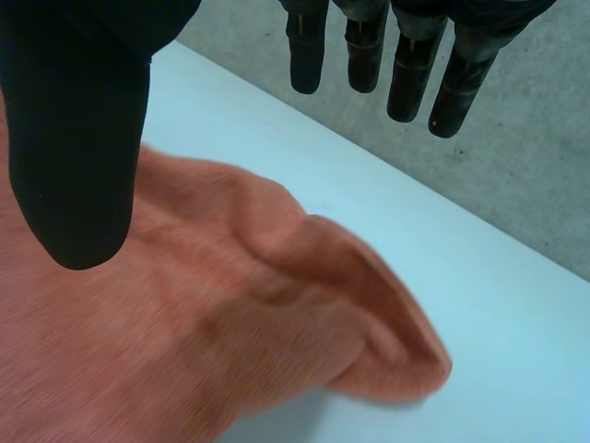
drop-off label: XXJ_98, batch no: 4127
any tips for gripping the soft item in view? Pinch a raised fold or edge of the fabric and lift slowly so it doesn't slip.
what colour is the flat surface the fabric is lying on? white, slightly bluish
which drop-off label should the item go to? It should go to the drop-off labelled XXJ_98.
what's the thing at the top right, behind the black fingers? a bare grey floor, looks like concrete
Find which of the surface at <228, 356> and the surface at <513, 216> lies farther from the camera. surface at <513, 216>
